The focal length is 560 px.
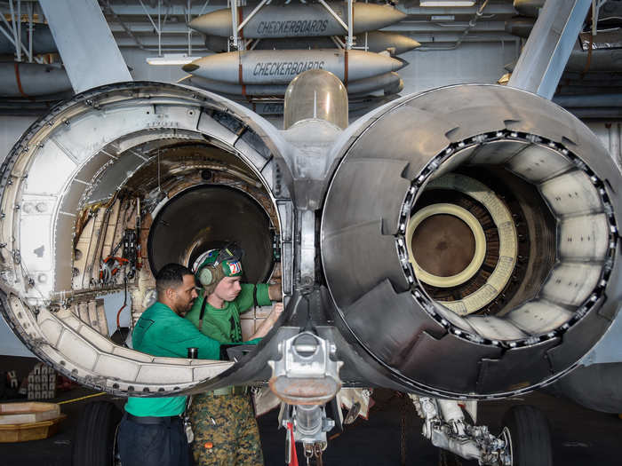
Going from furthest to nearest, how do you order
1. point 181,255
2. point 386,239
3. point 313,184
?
point 181,255 → point 313,184 → point 386,239

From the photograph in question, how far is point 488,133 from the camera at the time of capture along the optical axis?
1814 millimetres

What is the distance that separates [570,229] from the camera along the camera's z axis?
1.96 metres

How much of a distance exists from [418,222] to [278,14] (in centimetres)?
716

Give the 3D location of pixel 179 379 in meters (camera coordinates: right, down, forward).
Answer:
(-0.63, 0.71, 2.69)

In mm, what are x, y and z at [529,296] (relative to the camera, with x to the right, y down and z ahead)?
(826, 239, 2104)

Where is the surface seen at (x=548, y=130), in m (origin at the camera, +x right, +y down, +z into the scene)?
(0.79, -0.34, 1.85)

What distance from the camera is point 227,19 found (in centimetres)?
856

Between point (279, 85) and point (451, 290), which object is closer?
point (451, 290)

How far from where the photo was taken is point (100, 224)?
11.6 ft

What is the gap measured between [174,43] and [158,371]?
30.7 feet

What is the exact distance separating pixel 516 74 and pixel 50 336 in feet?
9.67

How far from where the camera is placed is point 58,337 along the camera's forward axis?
2.80m

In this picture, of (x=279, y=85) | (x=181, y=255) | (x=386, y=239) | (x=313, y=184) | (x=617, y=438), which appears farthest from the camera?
(x=279, y=85)

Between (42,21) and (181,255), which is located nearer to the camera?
(181,255)

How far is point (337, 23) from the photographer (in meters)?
8.61

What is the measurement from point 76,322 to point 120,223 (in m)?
1.18

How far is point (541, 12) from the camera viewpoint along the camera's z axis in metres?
3.15

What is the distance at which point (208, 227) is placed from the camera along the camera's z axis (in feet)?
17.7

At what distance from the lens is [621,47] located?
27.2ft

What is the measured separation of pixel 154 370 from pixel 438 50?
9.76m

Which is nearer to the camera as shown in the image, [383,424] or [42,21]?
[383,424]

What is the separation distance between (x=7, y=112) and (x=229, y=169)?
733cm
